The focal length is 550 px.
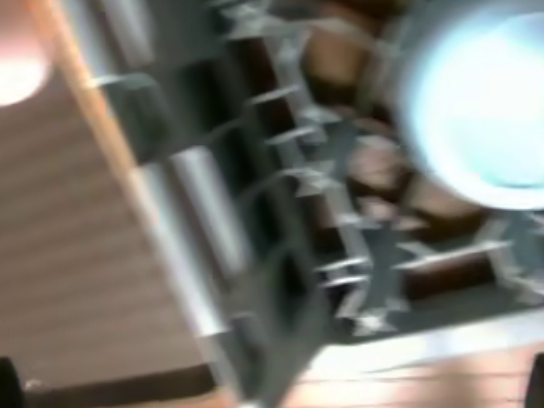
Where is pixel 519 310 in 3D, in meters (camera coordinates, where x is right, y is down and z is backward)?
(0.108, 0.046, -0.238)

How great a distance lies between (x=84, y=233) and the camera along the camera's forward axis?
0.318m

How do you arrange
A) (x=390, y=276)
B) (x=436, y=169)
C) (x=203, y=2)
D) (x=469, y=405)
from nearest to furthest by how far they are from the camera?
(x=436, y=169), (x=390, y=276), (x=203, y=2), (x=469, y=405)

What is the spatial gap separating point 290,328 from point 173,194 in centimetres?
8.8

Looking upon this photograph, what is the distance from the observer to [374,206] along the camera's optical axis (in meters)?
0.264

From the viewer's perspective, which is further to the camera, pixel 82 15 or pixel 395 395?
pixel 395 395

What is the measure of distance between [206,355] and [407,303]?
0.124 metres

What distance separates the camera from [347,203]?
0.256 metres

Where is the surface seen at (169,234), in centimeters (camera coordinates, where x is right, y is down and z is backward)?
(-3.5, 1.1, -18.5)

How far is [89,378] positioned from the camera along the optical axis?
14.03 inches

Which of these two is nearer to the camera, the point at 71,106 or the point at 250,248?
the point at 250,248

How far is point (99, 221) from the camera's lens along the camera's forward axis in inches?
12.32

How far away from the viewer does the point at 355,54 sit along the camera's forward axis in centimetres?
24.4

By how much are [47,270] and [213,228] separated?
0.175 meters

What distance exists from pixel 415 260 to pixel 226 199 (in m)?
0.100

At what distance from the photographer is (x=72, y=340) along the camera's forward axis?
0.350 metres

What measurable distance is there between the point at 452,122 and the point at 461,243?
131 millimetres

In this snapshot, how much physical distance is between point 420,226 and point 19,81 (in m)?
0.216

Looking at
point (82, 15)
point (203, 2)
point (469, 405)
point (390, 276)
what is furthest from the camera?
point (469, 405)

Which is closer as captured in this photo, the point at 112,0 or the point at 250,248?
the point at 112,0

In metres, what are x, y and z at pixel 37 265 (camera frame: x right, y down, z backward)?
(-0.147, 0.038, -0.338)

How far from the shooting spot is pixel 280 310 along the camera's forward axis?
0.236 meters

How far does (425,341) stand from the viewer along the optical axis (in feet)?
0.834
